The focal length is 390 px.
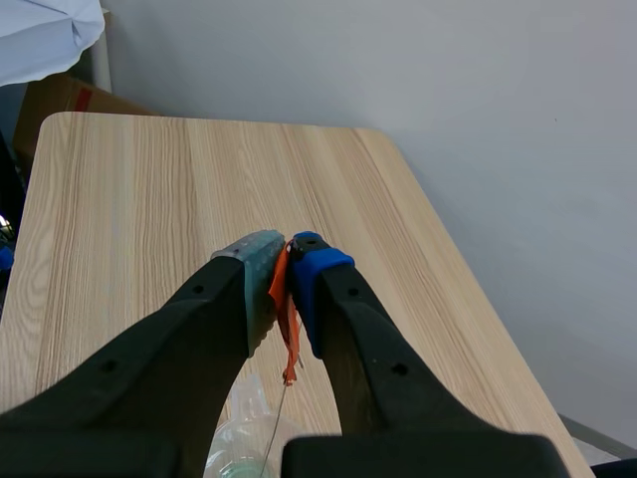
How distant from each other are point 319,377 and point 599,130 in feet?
2.088

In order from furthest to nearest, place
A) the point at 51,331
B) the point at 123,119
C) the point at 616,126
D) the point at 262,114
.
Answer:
the point at 262,114, the point at 616,126, the point at 123,119, the point at 51,331

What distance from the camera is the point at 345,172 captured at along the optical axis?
68.0cm

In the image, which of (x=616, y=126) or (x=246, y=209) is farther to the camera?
(x=616, y=126)

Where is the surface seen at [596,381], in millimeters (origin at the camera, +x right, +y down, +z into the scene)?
(777, 414, 1097)

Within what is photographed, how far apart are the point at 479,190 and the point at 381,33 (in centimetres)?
37.1

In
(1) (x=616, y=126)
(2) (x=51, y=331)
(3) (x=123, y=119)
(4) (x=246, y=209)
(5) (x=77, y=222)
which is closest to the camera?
(2) (x=51, y=331)

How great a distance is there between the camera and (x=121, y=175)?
1.764 ft

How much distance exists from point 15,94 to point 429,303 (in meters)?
1.013

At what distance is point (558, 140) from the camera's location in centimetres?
70.1

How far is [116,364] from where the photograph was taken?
62 millimetres

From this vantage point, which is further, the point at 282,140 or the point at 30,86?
the point at 30,86

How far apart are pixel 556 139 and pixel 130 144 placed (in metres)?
0.724

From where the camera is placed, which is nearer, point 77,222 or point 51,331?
point 51,331

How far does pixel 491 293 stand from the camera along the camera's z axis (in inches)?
39.26

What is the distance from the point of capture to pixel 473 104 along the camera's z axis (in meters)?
0.707

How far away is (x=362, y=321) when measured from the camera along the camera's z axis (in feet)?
0.257

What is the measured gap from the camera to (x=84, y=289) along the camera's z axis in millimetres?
422

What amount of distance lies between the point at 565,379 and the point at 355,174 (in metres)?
0.957

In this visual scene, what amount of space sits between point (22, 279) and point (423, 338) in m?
0.469

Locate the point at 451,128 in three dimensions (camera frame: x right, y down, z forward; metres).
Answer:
(0.245, -0.208, 0.751)

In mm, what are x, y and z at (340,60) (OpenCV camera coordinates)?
(30, -330, 726)

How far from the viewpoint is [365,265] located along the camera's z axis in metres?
0.557
